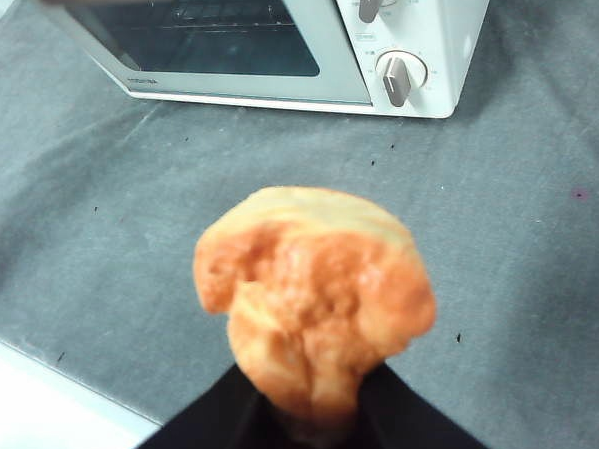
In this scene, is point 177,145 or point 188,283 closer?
point 188,283

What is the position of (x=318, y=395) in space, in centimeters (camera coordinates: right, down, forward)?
(0.3, 3.1, 8.2)

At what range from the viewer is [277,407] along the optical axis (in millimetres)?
85

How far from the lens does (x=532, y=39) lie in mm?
389

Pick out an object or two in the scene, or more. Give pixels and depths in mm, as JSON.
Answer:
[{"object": "golden-orange bread", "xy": [314, 292], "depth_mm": 81}, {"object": "oven", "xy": [419, 42], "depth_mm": 294}]

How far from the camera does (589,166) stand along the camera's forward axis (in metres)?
0.322

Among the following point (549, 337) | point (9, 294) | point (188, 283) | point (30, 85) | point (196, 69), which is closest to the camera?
point (549, 337)

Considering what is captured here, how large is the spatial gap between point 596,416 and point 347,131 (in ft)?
0.935

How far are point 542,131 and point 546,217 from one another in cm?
7.5

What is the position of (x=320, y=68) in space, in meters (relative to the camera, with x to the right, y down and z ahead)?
(0.017, -0.124, 0.360)

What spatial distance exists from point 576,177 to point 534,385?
151mm

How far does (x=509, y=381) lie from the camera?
0.281 meters

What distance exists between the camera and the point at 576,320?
28.2 cm

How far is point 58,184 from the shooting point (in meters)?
0.538

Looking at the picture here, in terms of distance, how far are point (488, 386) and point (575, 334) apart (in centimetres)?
6.3

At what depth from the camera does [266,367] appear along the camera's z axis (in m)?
0.082

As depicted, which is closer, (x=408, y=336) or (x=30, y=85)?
(x=408, y=336)

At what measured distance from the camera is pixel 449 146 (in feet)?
1.220
